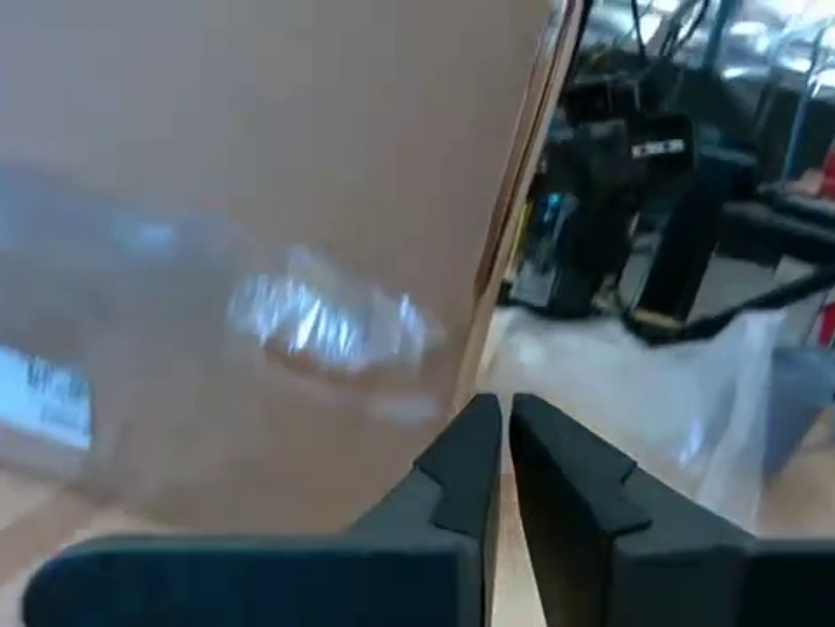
Input: How far is the brown cardboard box near (320, 124) from the end of the gripper fingers (millimeters)?
Output: 150
Input: How far must the jaws travel forward to reach the level of the white sticker near (35, 392) (millimeters)?
Output: 145
Input: The white sticker near (35, 392), left of the hand or right of it?
Output: left
